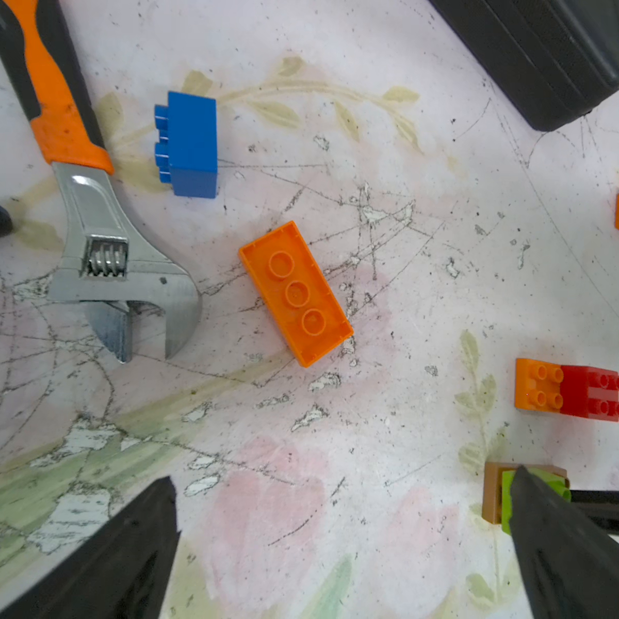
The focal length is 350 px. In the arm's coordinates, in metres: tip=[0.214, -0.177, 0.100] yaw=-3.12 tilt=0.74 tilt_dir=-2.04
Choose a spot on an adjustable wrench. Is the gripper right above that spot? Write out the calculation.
Adjustable wrench: at (113, 269)
Going straight down, the gripper lands at: (276, 436)
Offset right in the image ≈ -0.074 m
Offset up in the image ≈ 0.071 m
Image right, in the arm's axes = (cos(yaw), sin(yaw)) = (cos(-3.12), sin(-3.12)) = (-1.000, -0.022)
Image up, in the arm's axes = (-sin(yaw), cos(yaw)) = (0.022, -1.000)
Move = offset right × image right + offset up × image up = -0.074 × (-1.000, -0.022) + 0.071 × (0.022, -1.000) = (0.076, -0.069) m
Goal = tip + move = (0.214, -0.177) + (0.076, -0.069) = (0.290, -0.246) m
Length of the move = √(0.076² + (-0.069)²) = 0.103 m
Lined up (within 0.02 m)? 0.103 ≥ 0.02, so no
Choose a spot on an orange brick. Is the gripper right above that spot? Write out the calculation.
Orange brick: at (278, 261)
Going straight down, the gripper lands at: (276, 436)
Offset right in the image ≈ -0.004 m
Offset up in the image ≈ 0.082 m
Image right, in the arm's axes = (cos(yaw), sin(yaw)) = (cos(-3.12), sin(-3.12)) = (-1.000, -0.022)
Image up, in the arm's axes = (-sin(yaw), cos(yaw)) = (0.022, -1.000)
Move = offset right × image right + offset up × image up = -0.004 × (-1.000, -0.022) + 0.082 × (0.022, -1.000) = (0.006, -0.082) m
Goal = tip + move = (0.214, -0.177) + (0.006, -0.082) = (0.220, -0.259) m
Length of the move = √(0.006² + (-0.082)²) = 0.082 m
Lined up (within 0.02 m)? 0.082 ≥ 0.02, so no
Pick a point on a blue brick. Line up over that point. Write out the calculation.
Blue brick: at (185, 156)
Going straight down, the gripper lands at: (276, 436)
Offset right in the image ≈ -0.049 m
Offset up in the image ≈ 0.114 m
Image right, in the arm's axes = (cos(yaw), sin(yaw)) = (cos(-3.12), sin(-3.12)) = (-1.000, -0.022)
Image up, in the arm's axes = (-sin(yaw), cos(yaw)) = (0.022, -1.000)
Move = offset right × image right + offset up × image up = -0.049 × (-1.000, -0.022) + 0.114 × (0.022, -1.000) = (0.052, -0.113) m
Goal = tip + move = (0.214, -0.177) + (0.052, -0.113) = (0.266, -0.290) m
Length of the move = √(0.052² + (-0.113)²) = 0.124 m
Lined up to begin with (within 0.02 m)? 0.124 ≥ 0.02, so no
